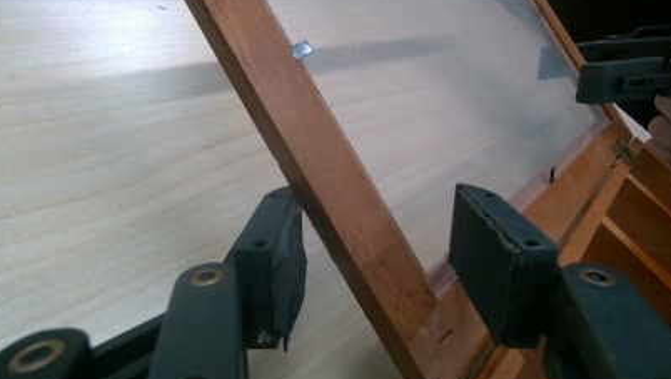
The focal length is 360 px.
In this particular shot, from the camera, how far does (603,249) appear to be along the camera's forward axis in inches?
6.42

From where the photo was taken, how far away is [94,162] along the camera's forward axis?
0.140 metres

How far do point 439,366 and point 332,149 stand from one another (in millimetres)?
57

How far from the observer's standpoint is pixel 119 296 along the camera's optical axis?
0.117m

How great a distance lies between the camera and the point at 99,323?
11.1 centimetres

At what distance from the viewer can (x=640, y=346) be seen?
1.90 inches

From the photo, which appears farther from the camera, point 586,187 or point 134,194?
point 586,187

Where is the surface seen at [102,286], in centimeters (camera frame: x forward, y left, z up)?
(11.7, 7.5, -3.1)

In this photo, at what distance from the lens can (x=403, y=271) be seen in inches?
3.50

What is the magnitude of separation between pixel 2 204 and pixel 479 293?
0.485 ft

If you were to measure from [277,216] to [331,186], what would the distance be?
1.4 centimetres

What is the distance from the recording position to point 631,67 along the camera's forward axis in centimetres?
20.1

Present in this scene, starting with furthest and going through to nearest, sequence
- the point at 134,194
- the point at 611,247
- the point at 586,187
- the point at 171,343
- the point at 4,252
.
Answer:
the point at 586,187 → the point at 611,247 → the point at 134,194 → the point at 4,252 → the point at 171,343

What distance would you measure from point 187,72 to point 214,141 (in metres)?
0.047

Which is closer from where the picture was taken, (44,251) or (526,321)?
(526,321)

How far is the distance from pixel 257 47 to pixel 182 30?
14.5cm

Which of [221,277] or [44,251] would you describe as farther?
[44,251]

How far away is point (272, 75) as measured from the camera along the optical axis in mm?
88

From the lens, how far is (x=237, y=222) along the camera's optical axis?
0.149 metres

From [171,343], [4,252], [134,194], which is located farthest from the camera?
[134,194]

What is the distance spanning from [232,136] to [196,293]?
0.122m

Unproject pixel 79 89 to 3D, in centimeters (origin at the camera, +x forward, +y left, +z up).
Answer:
(15.6, 11.0, 4.3)

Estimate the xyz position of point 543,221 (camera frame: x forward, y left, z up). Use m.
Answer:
(0.151, -0.088, -0.013)
